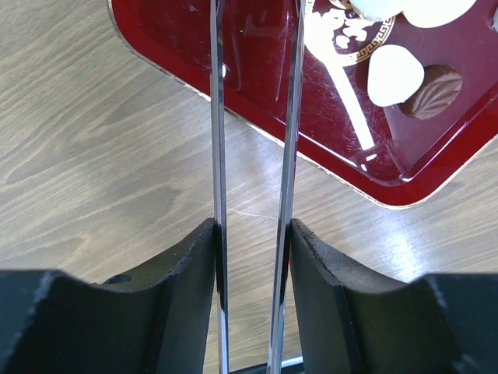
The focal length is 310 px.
Operator: Is the small white scrap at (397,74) less broad than 8cm? Return JSON.
Robot: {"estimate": true}
Operator: In camera terms, the target is the glossy red tray at (394,159): what left/right, up/down and forward/back move should the chocolate at (440,89) make to get there? Measure in cm. Positive means right and down and forward. Return JSON.
Robot: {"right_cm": -1.2, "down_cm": 4.1, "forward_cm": 3.6}
Operator: Compared with the glossy red tray at (394,159), is the small white scrap down or up in the picture? Return JSON.
Robot: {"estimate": "up"}
Operator: With the wrist camera held in place, toward which side should the small white scrap be moved to centre it horizontally in the image? Return JSON.
Robot: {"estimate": "left"}
